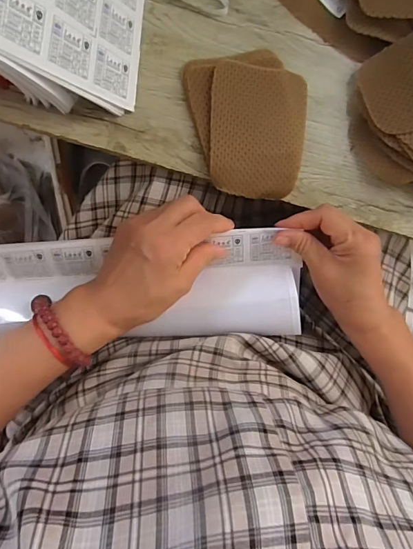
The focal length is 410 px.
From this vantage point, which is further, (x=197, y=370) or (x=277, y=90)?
(x=277, y=90)

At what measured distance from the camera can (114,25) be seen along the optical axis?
1.102 feet

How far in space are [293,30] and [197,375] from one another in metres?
0.336

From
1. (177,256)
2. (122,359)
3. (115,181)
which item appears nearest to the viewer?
(177,256)

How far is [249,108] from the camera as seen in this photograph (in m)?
0.366

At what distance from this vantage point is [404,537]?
0.704 ft

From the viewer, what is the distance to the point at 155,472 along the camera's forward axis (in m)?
0.217

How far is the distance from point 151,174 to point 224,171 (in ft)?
0.244

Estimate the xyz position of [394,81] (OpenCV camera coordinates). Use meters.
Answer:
(0.177, -0.182, 0.359)

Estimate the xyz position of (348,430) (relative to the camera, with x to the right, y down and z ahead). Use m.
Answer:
(0.089, 0.097, 0.263)

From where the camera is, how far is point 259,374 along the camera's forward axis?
0.342 metres

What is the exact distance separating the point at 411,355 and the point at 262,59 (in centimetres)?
30.5

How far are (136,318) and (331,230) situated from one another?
176mm

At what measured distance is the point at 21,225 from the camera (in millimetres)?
635

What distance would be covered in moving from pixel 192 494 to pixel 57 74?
0.292m

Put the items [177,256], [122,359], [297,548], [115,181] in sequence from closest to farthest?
[297,548]
[177,256]
[122,359]
[115,181]

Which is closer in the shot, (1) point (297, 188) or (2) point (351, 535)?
(2) point (351, 535)

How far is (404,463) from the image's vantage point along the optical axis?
0.273 m

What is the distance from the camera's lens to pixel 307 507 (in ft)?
0.661

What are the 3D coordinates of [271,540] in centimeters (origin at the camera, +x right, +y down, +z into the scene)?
(2.8, 11.4, 18.8)

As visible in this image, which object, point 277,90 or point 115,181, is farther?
point 115,181

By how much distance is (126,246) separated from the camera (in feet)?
1.071

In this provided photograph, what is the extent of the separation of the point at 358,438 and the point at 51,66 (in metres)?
0.332
